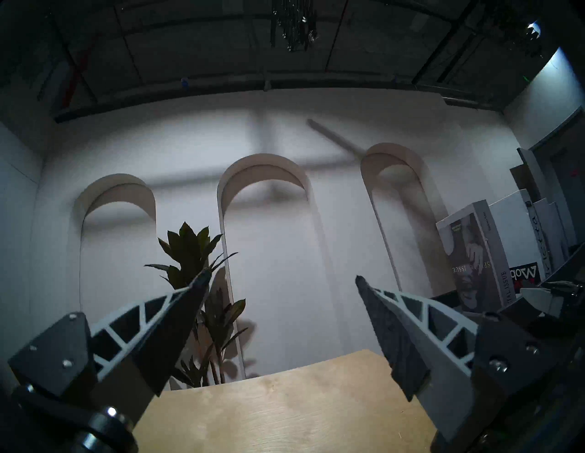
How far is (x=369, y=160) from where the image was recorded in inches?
90.57

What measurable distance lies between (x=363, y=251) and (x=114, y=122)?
2.606 metres

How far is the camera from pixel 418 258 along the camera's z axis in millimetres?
2008

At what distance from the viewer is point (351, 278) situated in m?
1.688

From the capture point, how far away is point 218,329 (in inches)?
53.55

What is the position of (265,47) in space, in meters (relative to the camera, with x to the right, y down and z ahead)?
(-0.345, -2.943, 3.349)

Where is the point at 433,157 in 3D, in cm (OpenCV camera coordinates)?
(156.0, -71.6, 218.6)

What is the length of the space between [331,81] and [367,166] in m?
1.070

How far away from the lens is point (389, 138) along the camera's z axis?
2.192m

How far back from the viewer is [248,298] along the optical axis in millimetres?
1740

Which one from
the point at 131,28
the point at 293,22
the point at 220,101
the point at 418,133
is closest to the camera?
the point at 293,22

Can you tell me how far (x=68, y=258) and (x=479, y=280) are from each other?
242.8cm

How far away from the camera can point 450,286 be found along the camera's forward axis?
76.63 inches

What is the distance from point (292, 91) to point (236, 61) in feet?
6.625

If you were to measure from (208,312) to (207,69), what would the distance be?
3877 millimetres

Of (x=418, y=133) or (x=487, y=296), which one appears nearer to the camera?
(x=487, y=296)

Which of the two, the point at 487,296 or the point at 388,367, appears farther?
the point at 388,367

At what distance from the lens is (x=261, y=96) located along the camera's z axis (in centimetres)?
216.9

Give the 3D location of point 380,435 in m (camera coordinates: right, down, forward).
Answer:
(0.145, 0.325, 0.275)

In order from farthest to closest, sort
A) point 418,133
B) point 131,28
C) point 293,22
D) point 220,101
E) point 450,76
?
point 450,76 → point 131,28 → point 418,133 → point 220,101 → point 293,22

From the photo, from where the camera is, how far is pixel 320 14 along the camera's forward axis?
117.45 inches

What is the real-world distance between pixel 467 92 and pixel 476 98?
215 millimetres

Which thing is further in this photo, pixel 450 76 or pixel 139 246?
pixel 450 76
